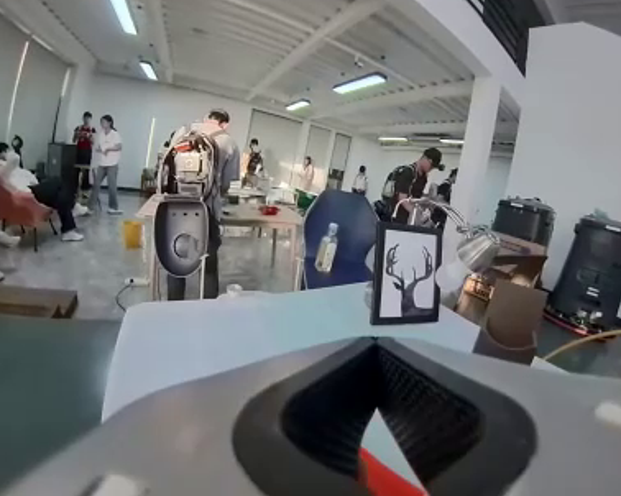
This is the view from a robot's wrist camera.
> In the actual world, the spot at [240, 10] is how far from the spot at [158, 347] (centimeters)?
323.4 cm.
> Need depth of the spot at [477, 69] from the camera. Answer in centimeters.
166.6 cm.
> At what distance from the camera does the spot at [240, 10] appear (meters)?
2.039 m.
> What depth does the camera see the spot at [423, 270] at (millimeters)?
467 mm.
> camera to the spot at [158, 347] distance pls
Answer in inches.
13.1 in.
